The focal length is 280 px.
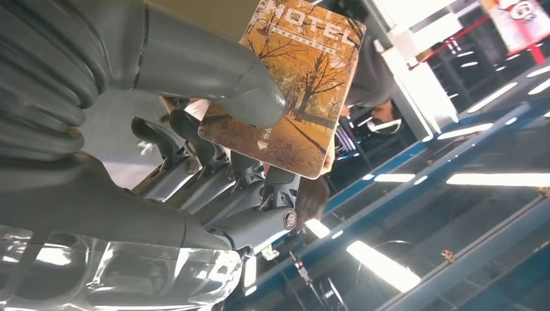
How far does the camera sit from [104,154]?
328.1 cm

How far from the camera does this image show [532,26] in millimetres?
567

